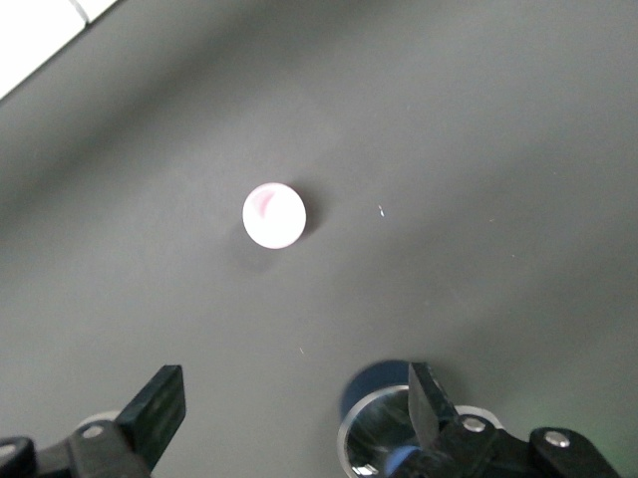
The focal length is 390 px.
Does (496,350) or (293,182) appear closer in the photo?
(293,182)

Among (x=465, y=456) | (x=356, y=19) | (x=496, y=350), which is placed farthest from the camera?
(x=496, y=350)

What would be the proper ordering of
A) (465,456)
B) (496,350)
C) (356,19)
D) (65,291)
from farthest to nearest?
(496,350) → (65,291) → (356,19) → (465,456)

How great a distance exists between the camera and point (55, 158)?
1.728ft

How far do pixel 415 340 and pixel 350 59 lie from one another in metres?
0.417

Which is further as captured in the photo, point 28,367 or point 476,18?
point 28,367

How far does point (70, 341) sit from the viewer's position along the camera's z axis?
0.569 m

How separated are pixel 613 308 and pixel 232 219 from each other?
596 millimetres

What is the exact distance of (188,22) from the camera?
1.656ft

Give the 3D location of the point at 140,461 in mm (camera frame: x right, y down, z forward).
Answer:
(-41, 50, 87)

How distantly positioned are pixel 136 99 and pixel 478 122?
47.3 cm

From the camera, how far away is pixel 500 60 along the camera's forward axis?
20.80 inches

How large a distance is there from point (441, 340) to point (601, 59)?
1.504 feet

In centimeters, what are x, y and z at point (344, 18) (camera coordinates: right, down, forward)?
(3.0, -30.0, 51.1)

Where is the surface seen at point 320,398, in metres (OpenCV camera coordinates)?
(-0.003, 0.243, 0.601)

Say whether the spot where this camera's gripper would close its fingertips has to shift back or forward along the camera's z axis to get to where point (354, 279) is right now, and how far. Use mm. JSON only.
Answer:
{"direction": "forward", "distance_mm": 407}

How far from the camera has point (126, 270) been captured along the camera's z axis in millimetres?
555

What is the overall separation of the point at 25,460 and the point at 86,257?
1.727 ft

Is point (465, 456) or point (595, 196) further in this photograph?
point (595, 196)

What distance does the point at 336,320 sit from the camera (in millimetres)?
581

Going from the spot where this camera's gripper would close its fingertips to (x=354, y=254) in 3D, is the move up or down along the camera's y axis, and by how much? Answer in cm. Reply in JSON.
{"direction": "up", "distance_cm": 4.6}

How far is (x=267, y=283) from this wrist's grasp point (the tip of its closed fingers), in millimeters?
409

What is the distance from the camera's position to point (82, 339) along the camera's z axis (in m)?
0.569

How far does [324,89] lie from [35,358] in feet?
1.894

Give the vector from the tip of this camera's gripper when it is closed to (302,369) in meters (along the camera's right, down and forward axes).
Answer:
(-0.020, 0.132, 0.427)

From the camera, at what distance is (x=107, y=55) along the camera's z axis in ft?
1.666

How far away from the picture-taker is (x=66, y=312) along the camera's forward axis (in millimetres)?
562
